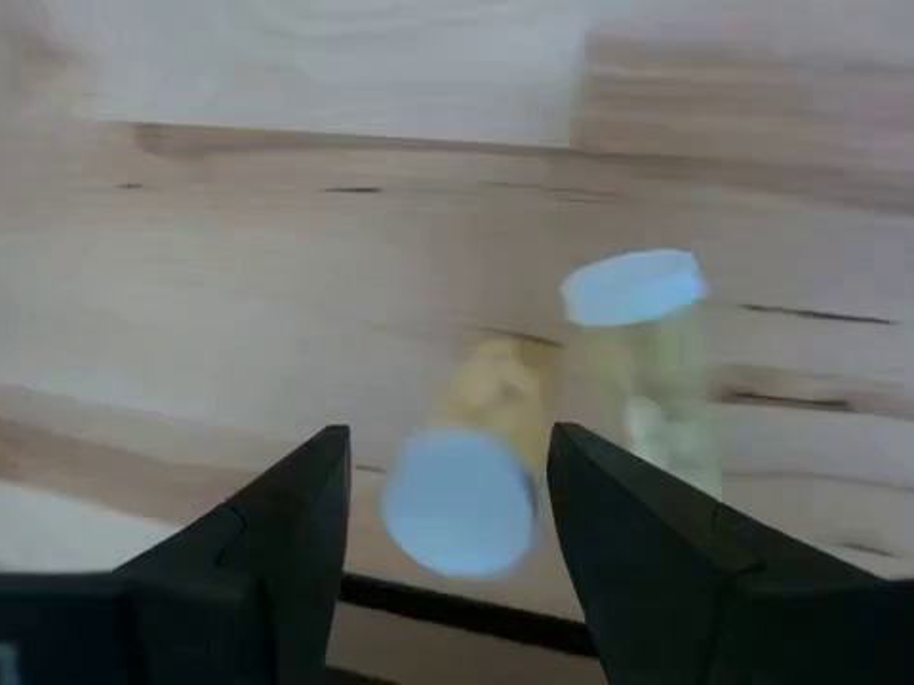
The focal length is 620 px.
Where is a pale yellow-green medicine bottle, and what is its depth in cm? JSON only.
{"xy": [635, 295], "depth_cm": 13.9}
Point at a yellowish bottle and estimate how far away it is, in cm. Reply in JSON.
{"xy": [456, 503], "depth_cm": 10.6}
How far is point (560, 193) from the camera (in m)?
0.140
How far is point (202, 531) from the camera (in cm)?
6.7
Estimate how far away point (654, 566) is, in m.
0.069
